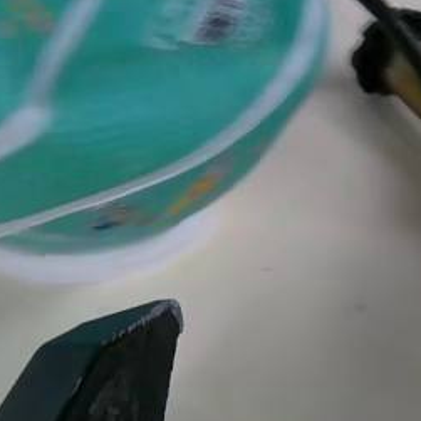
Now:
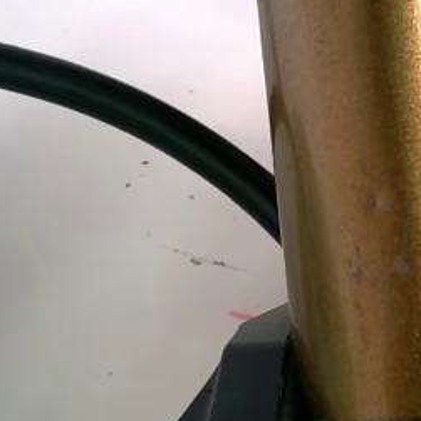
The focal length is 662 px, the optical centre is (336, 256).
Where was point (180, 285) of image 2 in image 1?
out of view
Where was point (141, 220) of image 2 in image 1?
out of view
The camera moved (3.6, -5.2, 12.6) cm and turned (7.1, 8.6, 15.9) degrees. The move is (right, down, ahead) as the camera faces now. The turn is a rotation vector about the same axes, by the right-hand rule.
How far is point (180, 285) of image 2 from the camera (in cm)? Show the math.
In image 1: out of view, so can't triangulate
Depth by eye ≈ 20.9 cm
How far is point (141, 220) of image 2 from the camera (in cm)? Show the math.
In image 1: out of view, so can't triangulate
Depth by eye ≈ 23.0 cm
